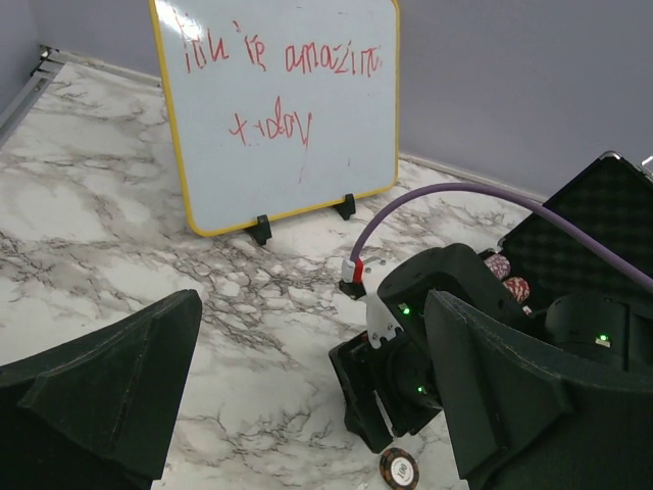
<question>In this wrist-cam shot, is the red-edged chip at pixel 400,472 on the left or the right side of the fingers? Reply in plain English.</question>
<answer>The side of the gripper that the red-edged chip at pixel 400,472 is on is the right.</answer>
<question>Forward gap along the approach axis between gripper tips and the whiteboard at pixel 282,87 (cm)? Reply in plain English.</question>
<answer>Counting only the direction the gripper points, the whiteboard at pixel 282,87 is ahead of the jaw tips by 38.7 cm.</answer>
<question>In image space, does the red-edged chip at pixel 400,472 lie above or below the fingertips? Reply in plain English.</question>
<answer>The red-edged chip at pixel 400,472 appears below the fingertips in the frame.</answer>
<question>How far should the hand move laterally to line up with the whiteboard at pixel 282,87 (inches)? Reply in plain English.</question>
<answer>The lateral shift required before the jaws line up with the whiteboard at pixel 282,87 is 2.0 in to the left.</answer>
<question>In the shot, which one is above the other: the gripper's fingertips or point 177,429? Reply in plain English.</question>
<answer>In the shot, the gripper's fingertips are above point 177,429.</answer>
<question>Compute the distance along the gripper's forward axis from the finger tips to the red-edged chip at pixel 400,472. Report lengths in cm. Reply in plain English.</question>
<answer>Moving straight along its axis, the tool tip reaches the level of the red-edged chip at pixel 400,472 after 0.8 cm.</answer>
